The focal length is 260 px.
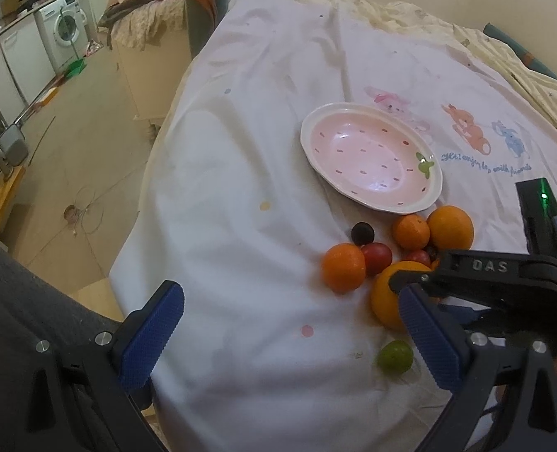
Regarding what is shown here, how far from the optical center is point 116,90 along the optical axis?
1.190 m

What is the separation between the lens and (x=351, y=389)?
166 mm

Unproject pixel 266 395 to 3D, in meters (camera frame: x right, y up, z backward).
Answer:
(-0.010, -0.127, -0.160)

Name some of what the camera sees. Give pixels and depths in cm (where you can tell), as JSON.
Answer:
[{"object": "green grape", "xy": [395, 356], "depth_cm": 16.8}, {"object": "pink strawberry-patterned plate", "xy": [364, 153], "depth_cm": 32.7}, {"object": "washing machine", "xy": [65, 27]}, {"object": "white sheet", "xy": [248, 194], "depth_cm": 24.7}, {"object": "floor", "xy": [82, 194], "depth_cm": 83.0}]

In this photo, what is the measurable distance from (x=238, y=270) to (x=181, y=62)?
2.477 feet

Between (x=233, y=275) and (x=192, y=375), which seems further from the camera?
(x=233, y=275)

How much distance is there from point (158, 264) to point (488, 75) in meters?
1.077

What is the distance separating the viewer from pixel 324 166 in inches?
11.50

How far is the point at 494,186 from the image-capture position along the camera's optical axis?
1.021ft

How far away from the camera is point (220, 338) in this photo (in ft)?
0.578

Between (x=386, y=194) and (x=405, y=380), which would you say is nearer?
(x=405, y=380)

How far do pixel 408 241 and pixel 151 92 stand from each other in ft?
3.053

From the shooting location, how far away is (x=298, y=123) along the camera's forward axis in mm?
322

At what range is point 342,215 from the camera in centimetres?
26.2

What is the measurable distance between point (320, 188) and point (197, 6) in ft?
1.467

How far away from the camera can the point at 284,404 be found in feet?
0.519

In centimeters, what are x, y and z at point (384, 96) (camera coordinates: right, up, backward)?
(19.4, 23.7, -39.7)

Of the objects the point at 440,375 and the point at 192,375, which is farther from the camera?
the point at 192,375
